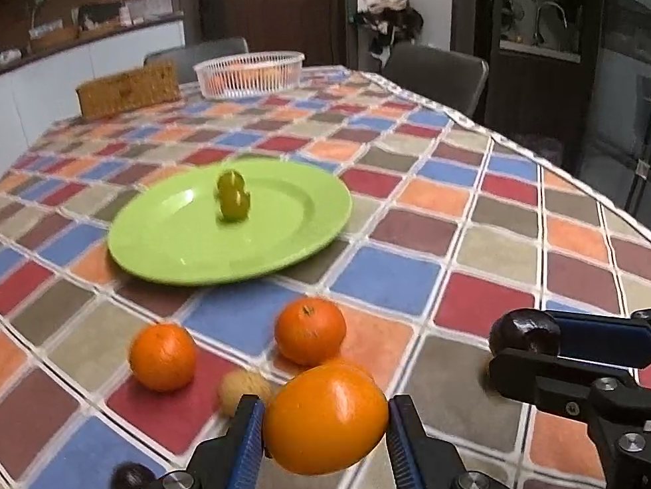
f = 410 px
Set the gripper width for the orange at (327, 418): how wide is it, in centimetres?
4 cm
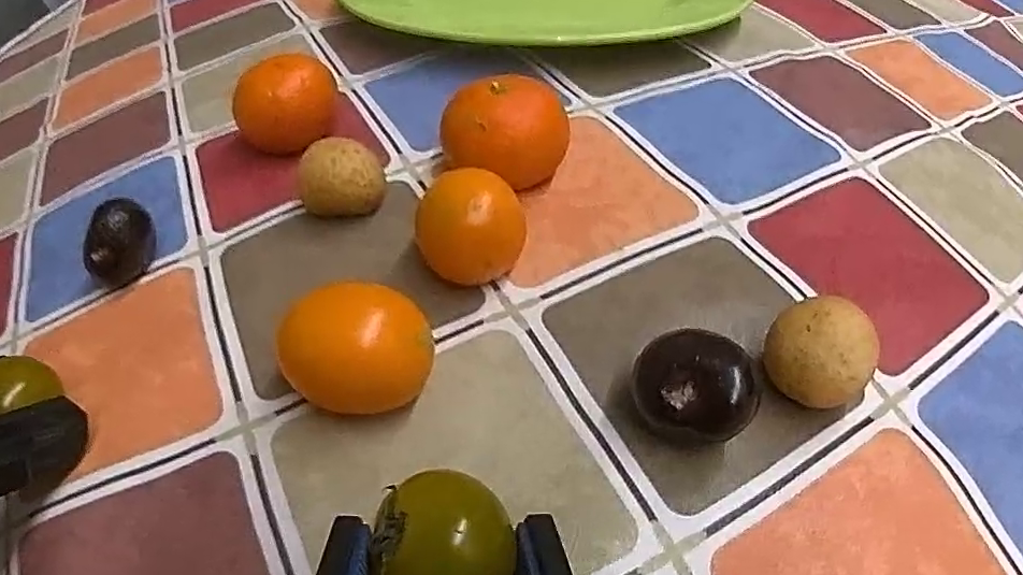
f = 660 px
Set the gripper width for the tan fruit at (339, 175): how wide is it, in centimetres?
3 cm
